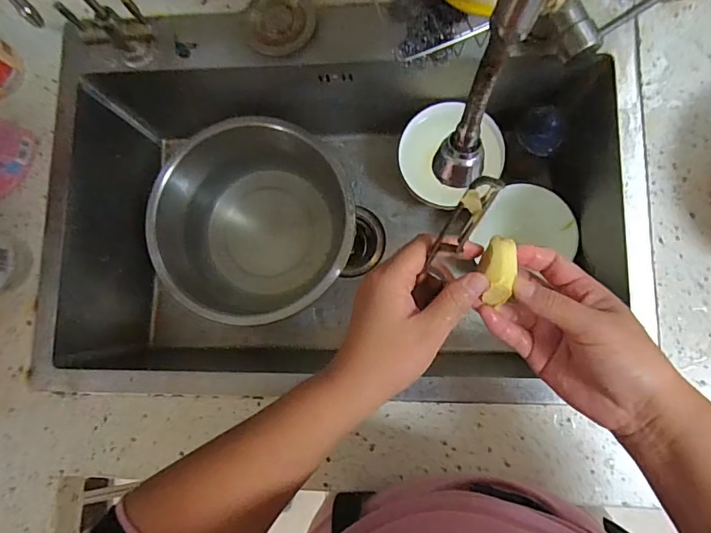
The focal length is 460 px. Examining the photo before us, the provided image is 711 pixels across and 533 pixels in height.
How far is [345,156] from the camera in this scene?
70.6 centimetres

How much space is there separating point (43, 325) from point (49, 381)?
64 mm

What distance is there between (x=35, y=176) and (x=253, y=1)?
33.2 centimetres

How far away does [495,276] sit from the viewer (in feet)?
0.978

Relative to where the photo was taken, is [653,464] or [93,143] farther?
[93,143]

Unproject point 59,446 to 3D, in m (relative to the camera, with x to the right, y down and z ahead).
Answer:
(-0.327, 0.199, 0.520)

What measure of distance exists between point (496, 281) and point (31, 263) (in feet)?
1.750

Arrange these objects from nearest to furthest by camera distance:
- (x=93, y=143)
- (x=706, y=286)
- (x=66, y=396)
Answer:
(x=706, y=286) < (x=66, y=396) < (x=93, y=143)

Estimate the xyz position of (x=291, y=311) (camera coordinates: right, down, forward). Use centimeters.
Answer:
(-8.4, 6.0, 61.9)

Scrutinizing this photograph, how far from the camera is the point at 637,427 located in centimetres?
28.0

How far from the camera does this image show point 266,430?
0.299 meters

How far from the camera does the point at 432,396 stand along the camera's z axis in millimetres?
486

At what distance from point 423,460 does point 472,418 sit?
6.6 cm

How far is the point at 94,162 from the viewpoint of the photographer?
1.927 feet

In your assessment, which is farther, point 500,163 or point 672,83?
point 500,163

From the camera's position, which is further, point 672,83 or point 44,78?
point 44,78

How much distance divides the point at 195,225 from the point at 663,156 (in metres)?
0.595

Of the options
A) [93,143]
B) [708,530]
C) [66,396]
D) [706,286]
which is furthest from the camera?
[93,143]

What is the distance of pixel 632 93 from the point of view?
1.630ft

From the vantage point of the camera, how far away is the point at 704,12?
0.499 meters

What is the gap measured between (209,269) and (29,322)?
0.756ft

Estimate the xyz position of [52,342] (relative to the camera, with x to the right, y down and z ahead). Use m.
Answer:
(-0.346, 0.086, 0.534)

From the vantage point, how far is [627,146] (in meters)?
0.490
